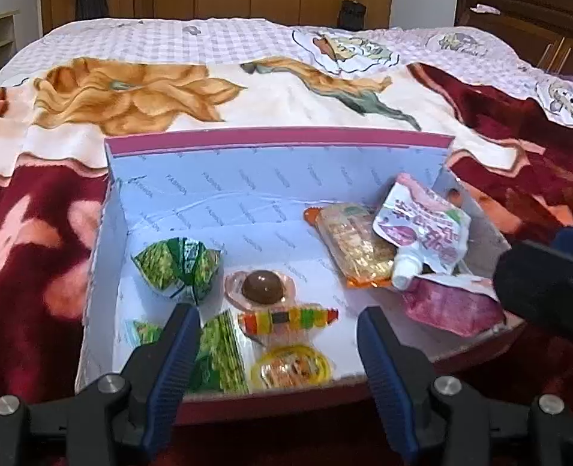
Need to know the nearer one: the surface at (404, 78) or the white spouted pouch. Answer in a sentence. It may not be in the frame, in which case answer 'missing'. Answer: Of the two, the surface at (404, 78) and the white spouted pouch, the one nearest the camera is the white spouted pouch.
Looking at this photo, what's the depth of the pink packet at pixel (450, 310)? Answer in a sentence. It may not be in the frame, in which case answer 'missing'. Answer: Along the camera's viewing axis, the pink packet at pixel (450, 310) is 190 mm out.
